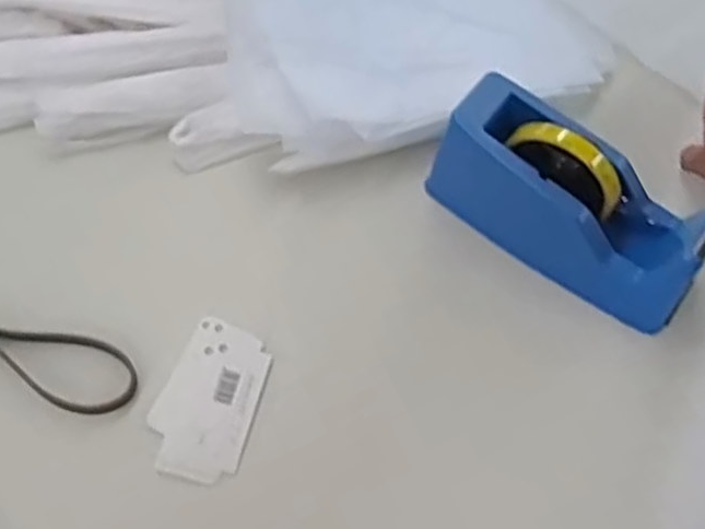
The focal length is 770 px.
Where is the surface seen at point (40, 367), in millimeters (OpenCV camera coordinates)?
(-211, 70, 523)

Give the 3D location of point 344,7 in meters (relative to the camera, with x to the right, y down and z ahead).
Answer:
(-0.006, -0.199, 0.593)

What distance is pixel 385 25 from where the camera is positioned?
1.987 feet

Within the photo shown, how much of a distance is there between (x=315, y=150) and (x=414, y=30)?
0.138 m

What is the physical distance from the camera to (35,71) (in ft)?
1.988

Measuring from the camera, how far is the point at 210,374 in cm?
52.6

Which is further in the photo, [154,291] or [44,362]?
[154,291]

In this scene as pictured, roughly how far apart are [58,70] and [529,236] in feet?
1.264

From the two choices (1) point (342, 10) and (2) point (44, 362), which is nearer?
(2) point (44, 362)

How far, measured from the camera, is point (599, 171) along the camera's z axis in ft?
1.628

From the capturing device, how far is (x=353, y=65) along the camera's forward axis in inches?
23.18

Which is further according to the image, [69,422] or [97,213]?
[97,213]

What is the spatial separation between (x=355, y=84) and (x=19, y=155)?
266 mm

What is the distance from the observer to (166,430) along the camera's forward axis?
50.9 centimetres

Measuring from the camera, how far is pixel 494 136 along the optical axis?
523 mm

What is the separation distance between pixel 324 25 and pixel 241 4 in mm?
64

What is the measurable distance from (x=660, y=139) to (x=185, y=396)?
0.414 m

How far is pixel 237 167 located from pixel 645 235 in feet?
1.010

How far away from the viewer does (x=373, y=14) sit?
1.977 ft

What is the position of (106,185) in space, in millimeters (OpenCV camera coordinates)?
(-192, -62, 602)

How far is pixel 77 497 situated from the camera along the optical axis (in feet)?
1.629
